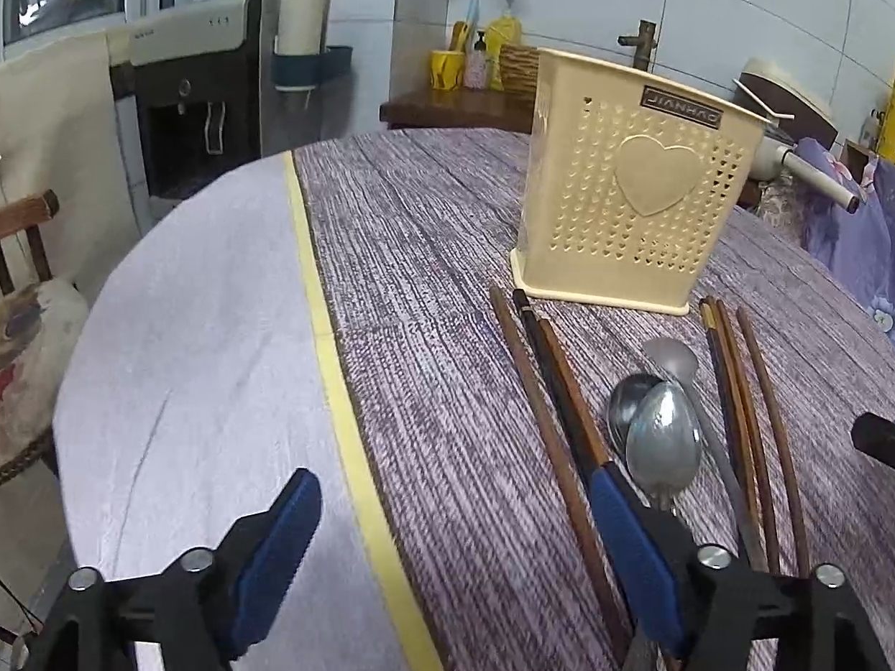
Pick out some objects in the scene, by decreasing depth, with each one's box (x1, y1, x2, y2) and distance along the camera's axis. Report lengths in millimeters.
- yellow cup: [430, 50, 466, 91], 932 mm
- metal spoon: [643, 336, 767, 571], 243 mm
- beige plastic basket: [510, 49, 765, 315], 222 mm
- wooden chopstick: [699, 297, 761, 525], 201 mm
- metal spoon: [605, 372, 662, 458], 194 mm
- wooden chopstick: [538, 318, 611, 466], 192 mm
- metal spoon: [625, 381, 702, 510], 180 mm
- wooden chopstick: [715, 298, 781, 575], 164 mm
- wooden chopstick: [736, 306, 811, 577], 149 mm

